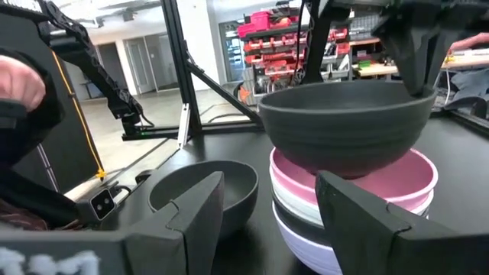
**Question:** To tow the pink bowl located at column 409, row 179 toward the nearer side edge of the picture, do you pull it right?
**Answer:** Yes

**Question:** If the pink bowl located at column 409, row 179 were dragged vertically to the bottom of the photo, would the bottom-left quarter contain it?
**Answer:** No

